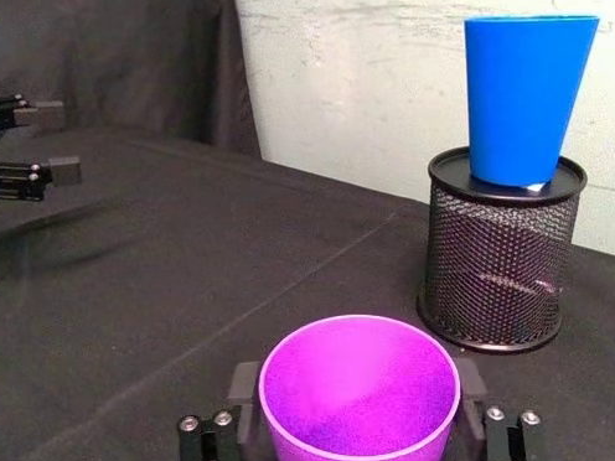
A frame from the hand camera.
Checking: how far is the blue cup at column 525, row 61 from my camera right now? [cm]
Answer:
22.3 centimeters.
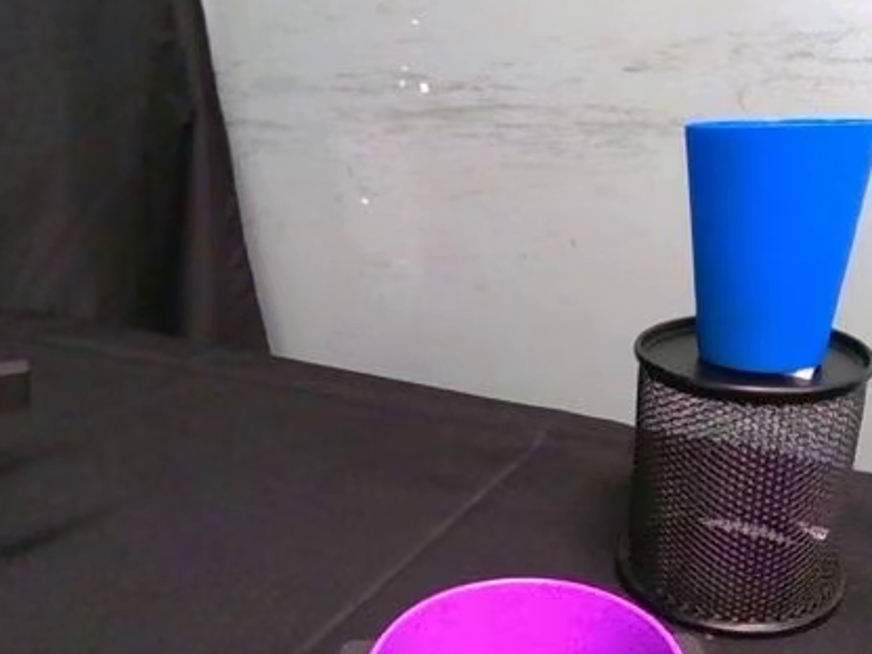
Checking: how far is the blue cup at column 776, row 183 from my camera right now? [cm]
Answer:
25.5 centimeters.
